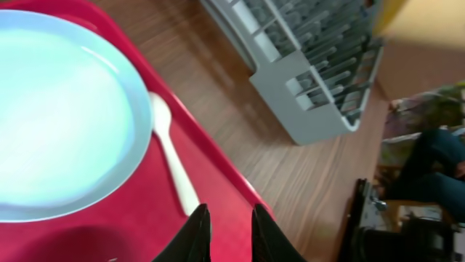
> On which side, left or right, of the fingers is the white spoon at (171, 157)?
Left.
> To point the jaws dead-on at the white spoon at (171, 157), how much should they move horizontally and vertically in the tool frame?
Left 0.072 m, down 0.077 m.
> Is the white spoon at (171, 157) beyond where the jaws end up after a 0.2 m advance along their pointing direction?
No.
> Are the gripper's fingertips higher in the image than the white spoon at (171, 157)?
No.
